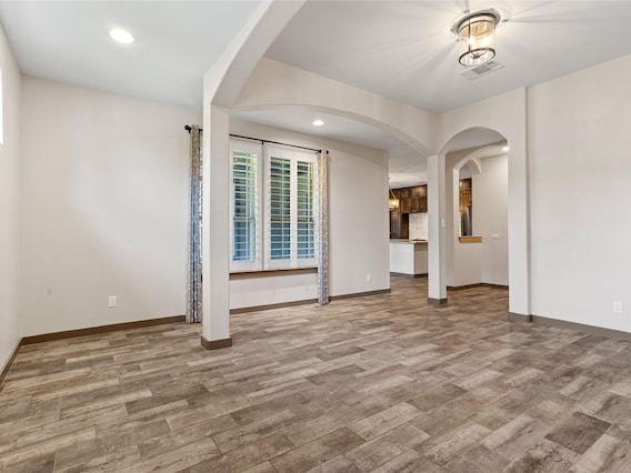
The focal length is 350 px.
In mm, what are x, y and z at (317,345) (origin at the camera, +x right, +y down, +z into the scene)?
(22, 1146, 3619)

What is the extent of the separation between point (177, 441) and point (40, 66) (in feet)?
12.8

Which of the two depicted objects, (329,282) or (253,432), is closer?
(253,432)

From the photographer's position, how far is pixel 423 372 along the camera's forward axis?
9.30 ft

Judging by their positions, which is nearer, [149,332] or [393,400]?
[393,400]

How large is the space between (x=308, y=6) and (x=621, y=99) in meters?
3.51

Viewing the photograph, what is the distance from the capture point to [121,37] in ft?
10.2

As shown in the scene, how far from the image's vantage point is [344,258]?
247 inches

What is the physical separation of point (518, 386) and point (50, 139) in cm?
518

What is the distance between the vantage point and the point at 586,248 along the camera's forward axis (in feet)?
12.8

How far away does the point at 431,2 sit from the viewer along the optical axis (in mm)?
2735

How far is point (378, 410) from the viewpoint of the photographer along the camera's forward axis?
2.23 m

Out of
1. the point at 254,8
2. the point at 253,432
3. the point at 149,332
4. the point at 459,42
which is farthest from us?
the point at 149,332

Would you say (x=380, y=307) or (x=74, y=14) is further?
(x=380, y=307)

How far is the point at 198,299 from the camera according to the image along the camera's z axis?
15.4 ft

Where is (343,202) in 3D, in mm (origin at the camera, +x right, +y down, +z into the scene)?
(526, -619, 6301)

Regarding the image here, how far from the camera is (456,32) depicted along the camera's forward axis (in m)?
3.12

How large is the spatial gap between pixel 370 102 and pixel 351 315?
9.68 feet

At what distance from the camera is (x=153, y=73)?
12.4 feet

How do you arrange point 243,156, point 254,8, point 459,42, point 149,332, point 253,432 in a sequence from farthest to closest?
point 243,156 > point 149,332 > point 459,42 > point 254,8 > point 253,432

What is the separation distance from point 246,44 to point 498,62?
2709 millimetres

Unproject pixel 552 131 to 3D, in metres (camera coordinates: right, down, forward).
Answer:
(2.96, -1.31, 4.20)

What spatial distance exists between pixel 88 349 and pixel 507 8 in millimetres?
5007
